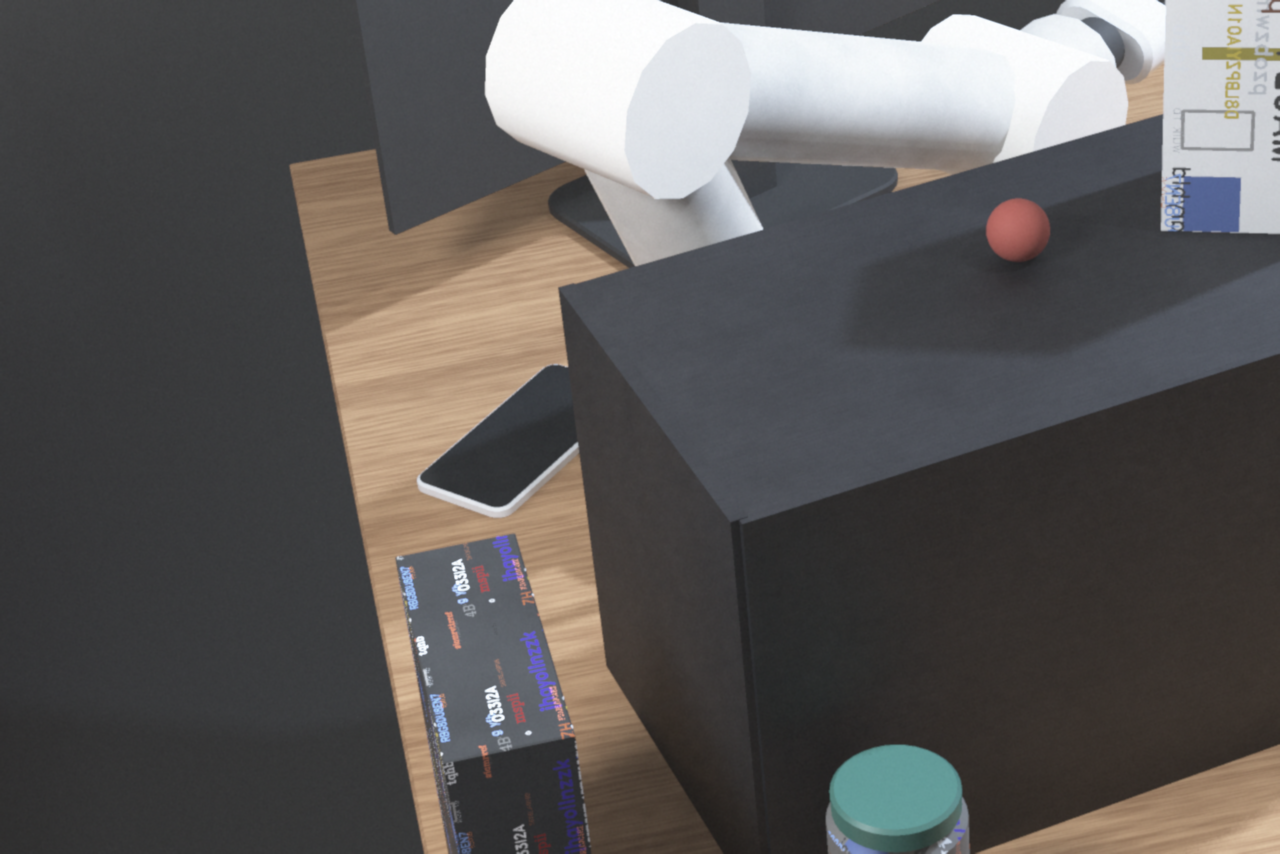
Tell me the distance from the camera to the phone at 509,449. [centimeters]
Around 181 cm.
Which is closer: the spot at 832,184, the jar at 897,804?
The jar at 897,804.
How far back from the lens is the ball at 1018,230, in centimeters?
Around 144 cm.
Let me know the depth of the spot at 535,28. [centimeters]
Around 153 cm.
